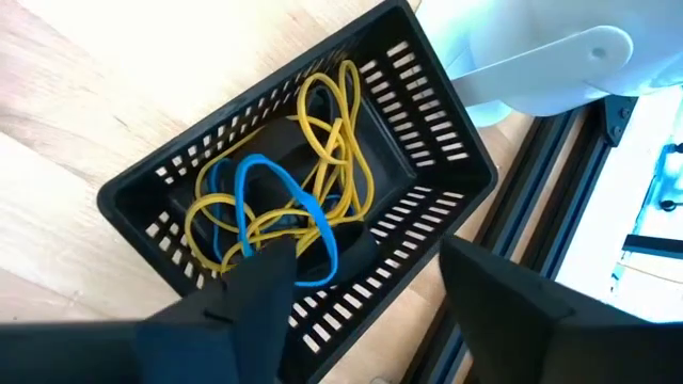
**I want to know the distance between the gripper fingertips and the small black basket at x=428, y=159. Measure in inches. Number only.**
4.7

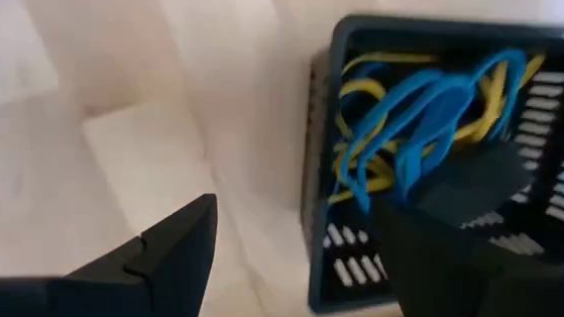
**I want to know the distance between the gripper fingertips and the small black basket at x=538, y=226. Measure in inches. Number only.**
6.3

